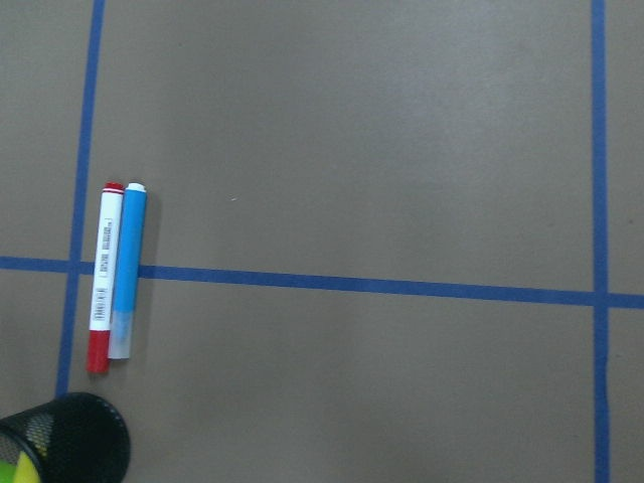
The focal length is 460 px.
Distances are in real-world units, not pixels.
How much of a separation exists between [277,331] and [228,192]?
11.3 centimetres

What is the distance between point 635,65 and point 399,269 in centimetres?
23.1

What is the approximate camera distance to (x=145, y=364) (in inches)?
13.94

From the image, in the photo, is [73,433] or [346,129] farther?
[346,129]

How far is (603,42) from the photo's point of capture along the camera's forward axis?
0.35 m

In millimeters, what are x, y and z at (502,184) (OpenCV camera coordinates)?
(133, -41, 342)

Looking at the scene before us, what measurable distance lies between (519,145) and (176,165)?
26.3cm

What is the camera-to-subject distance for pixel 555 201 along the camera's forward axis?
338mm

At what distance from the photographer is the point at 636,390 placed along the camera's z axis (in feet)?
1.05

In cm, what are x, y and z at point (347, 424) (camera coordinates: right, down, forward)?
(1.8, 13.3, 33.5)

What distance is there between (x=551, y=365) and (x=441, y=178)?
0.15 m

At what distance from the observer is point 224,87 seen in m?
0.37

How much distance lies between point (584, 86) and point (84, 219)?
0.40 meters

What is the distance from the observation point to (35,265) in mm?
370

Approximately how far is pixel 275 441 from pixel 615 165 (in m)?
0.32

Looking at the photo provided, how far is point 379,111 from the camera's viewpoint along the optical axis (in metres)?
0.36

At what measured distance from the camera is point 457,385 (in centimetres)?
33.1

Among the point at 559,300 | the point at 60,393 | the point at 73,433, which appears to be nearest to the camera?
the point at 73,433

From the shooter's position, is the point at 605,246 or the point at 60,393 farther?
the point at 60,393

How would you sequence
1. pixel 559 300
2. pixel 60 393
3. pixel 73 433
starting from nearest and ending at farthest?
1. pixel 73 433
2. pixel 559 300
3. pixel 60 393

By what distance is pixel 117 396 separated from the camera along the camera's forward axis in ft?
1.16

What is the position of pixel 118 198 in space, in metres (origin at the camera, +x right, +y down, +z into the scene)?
(-0.157, -0.032, 0.357)
